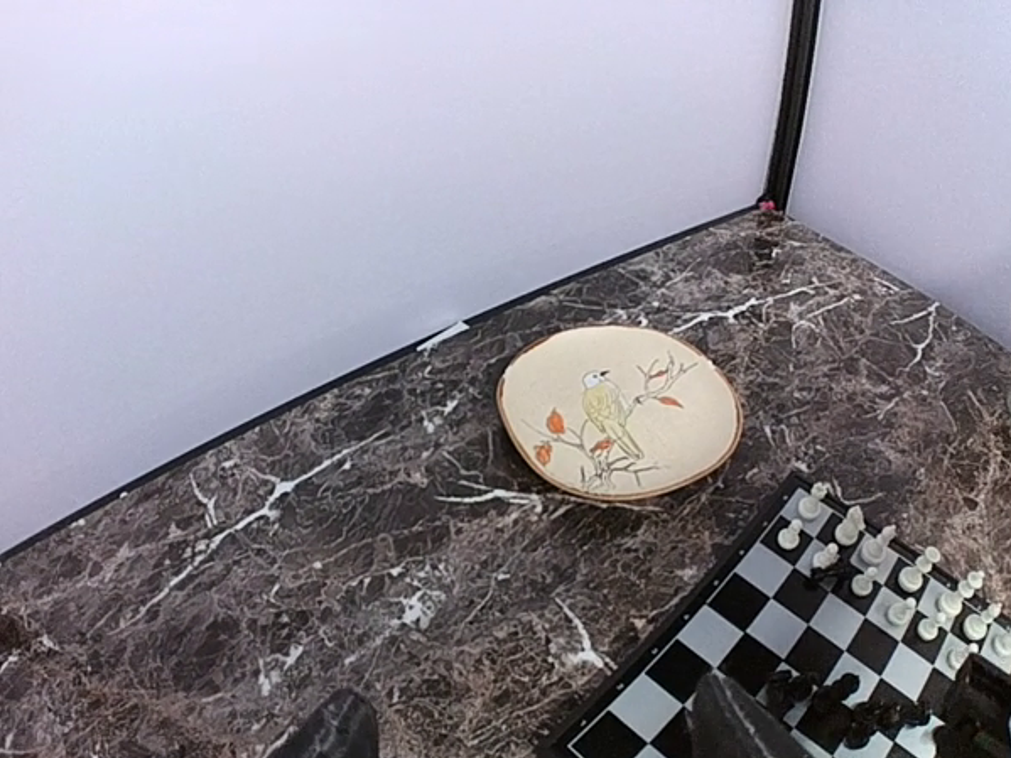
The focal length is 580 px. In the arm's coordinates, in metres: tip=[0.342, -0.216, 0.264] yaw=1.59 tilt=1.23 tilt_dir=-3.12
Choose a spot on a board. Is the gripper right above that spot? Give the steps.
Board: at (756, 620)
Spot straight below the gripper: below the image
Error right in the image ~ 0.141 m
Error up in the image ~ 0.120 m
Image right, in the arm's axes = (cos(yaw), sin(yaw)) = (cos(1.59), sin(1.59)) = (-0.019, 1.000)
Image up, in the arm's axes = (-sin(yaw), cos(yaw)) = (-1.000, -0.019)
Move = error right * image right + error up * image up = 0.141 * (-0.019, 1.000) + 0.120 * (-1.000, -0.019) = (-0.123, 0.139) m
Goal = tip + move = (0.342, -0.216) + (-0.123, 0.139) = (0.219, -0.077) m
Distance to move = sqrt((-0.123)**2 + 0.139**2) = 0.186 m
Lined up (within 0.02 m)? 0.186 >= 0.02, so no
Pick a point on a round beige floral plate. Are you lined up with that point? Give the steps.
Round beige floral plate: at (616, 412)
Spot straight below the gripper: below the image
Error right in the image ~ 0.069 m
Error up in the image ~ 0.315 m
Image right, in the arm's axes = (cos(yaw), sin(yaw)) = (cos(1.59), sin(1.59)) = (-0.019, 1.000)
Image up, in the arm's axes = (-sin(yaw), cos(yaw)) = (-1.000, -0.019)
Move = error right * image right + error up * image up = 0.069 * (-0.019, 1.000) + 0.315 * (-1.000, -0.019) = (-0.316, 0.063) m
Goal = tip + move = (0.342, -0.216) + (-0.316, 0.063) = (0.026, -0.153) m
Distance to move = sqrt((-0.316)**2 + 0.063**2) = 0.322 m
Lined up (within 0.02 m)? 0.322 >= 0.02, so no
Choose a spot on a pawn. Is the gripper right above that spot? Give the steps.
Pawn: at (853, 524)
Spot straight below the gripper: below the image
Error right in the image ~ 0.223 m
Error up in the image ~ 0.173 m
Image right, in the arm's axes = (cos(yaw), sin(yaw)) = (cos(1.59), sin(1.59)) = (-0.019, 1.000)
Image up, in the arm's axes = (-sin(yaw), cos(yaw)) = (-1.000, -0.019)
Move = error right * image right + error up * image up = 0.223 * (-0.019, 1.000) + 0.173 * (-1.000, -0.019) = (-0.177, 0.220) m
Goal = tip + move = (0.342, -0.216) + (-0.177, 0.220) = (0.165, 0.004) m
Distance to move = sqrt((-0.177)**2 + 0.220**2) = 0.282 m
Lined up (within 0.02 m)? 0.282 >= 0.02, so no
